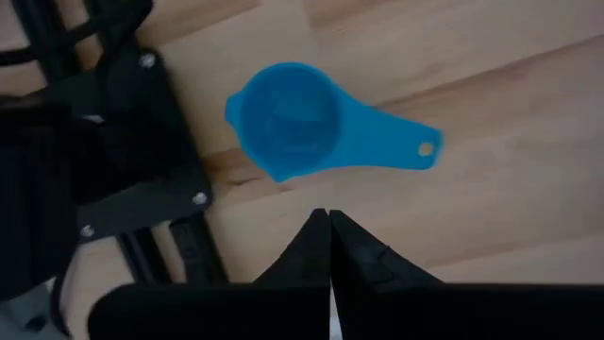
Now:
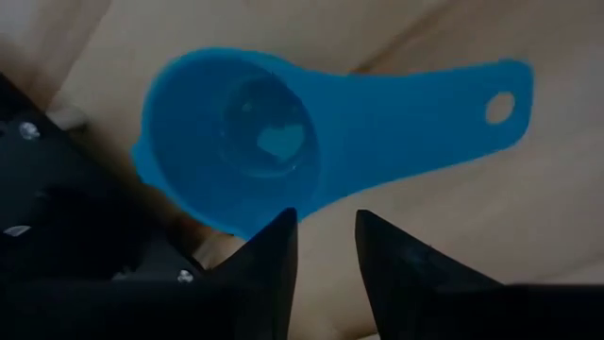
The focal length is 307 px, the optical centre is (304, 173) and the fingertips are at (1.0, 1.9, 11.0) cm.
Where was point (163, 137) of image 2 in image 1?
[251, 100]
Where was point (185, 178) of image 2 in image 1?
[253, 127]
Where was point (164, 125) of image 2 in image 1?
[255, 94]
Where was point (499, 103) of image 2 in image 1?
[425, 147]
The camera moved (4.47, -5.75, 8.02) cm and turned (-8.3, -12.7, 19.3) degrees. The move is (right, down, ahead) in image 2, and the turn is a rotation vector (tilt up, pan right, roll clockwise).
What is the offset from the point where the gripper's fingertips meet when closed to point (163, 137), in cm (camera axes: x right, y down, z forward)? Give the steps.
Match in image 1: (251, 100)
Lens distortion: small
With the camera's turn undone = (251, 100) rotated by (8.3, 12.7, -19.3) degrees = (289, 65)
Parallax in x = 289 - 163 = 126 px
Pixels from centre = 289 - 304 = -15 px
Depth = (focal length * move right - pixels from centre * move ahead) / parallax = (307 * 4.47 - (-15) * 8.02) / 126 = (1372.29 - (-120.3)) / 126 = 1492.59 / 126 = 11.8 cm
Right of the camera = (x - centre x) * depth / focal length = (163 - 304) * 11.8 / 307 = -5.4 cm
Down from the camera = (y - centre y) * depth / focal length = (137 - 173) * 11.8 / 307 = -1.4 cm
From the fingertips = (right, down, depth) - fingertips = (-5.4, -1.4, 11.8) - (1.0, 1.9, 11.0) = (-6.4, -3.3, 0.8) cm
Would closing now pinch that exact spot? no
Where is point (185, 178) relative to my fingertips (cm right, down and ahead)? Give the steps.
Match in image 1: (253, 127)
Lens distortion: small
With the camera's turn undone = (253, 127) rotated by (8.3, 12.7, -19.3) degrees = (300, 91)
Parallax in x = 300 - 185 = 115 px
Pixels from centre = 300 - 304 = -4 px
Depth = (focal length * move right - pixels from centre * move ahead) / parallax = (307 * 4.47 - (-4) * 8.02) / 115 = (1372.29 - (-32.08)) / 115 = 1404.37 / 115 = 12.2 cm
Right of the camera = (x - centre x) * depth / focal length = (185 - 304) * 12.2 / 307 = -4.7 cm
Down from the camera = (y - centre y) * depth / focal length = (178 - 173) * 12.2 / 307 = 0.2 cm
From the fingertips = (right, down, depth) - fingertips = (-4.7, 0.2, 12.2) - (1.0, 1.9, 11.0) = (-5.7, -1.7, 1.2) cm
Would closing now pinch that exact spot? no
